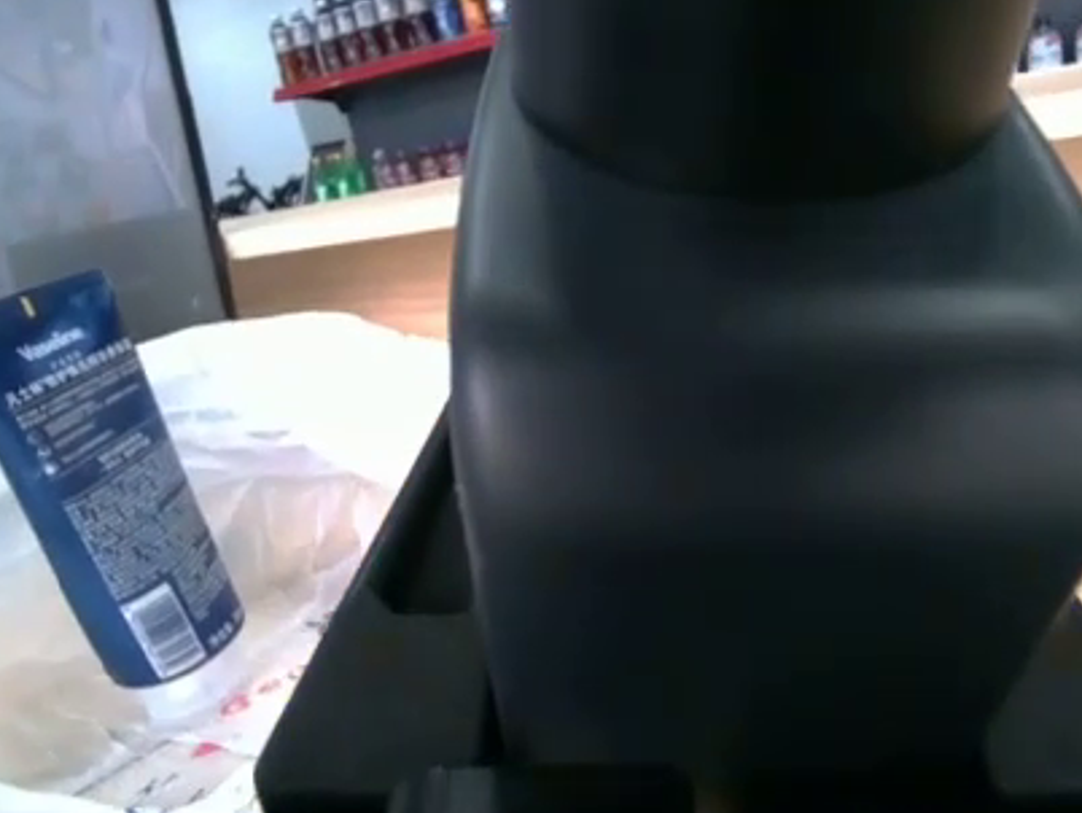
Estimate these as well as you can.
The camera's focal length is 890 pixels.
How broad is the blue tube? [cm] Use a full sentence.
The width of the blue tube is 6.4 cm.
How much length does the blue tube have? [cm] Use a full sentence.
The physical length of the blue tube comes to roughly 16.4 cm.
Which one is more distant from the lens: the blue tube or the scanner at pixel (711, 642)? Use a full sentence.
Of the two, the blue tube and the scanner at pixel (711, 642), the farther is the blue tube.
